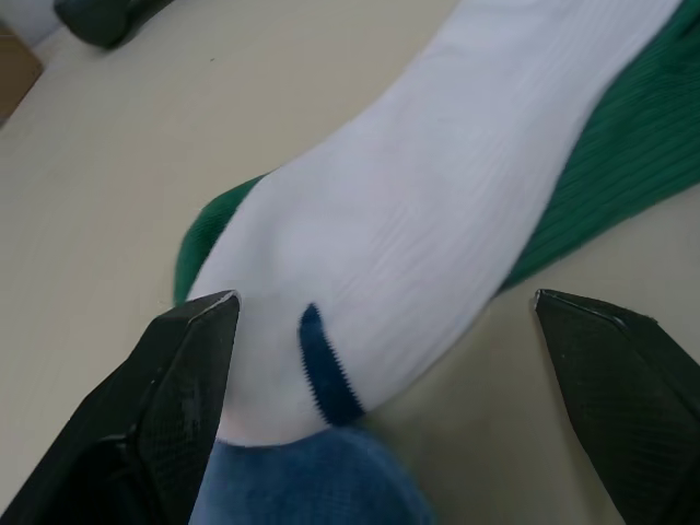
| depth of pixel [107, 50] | 345 mm |
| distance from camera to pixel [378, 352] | 90 mm |
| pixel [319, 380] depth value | 91 mm |
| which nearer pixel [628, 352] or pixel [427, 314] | pixel [628, 352] |
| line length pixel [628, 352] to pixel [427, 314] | 39 mm |
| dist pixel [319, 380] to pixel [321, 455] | 15 mm |
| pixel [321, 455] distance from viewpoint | 88 mm |
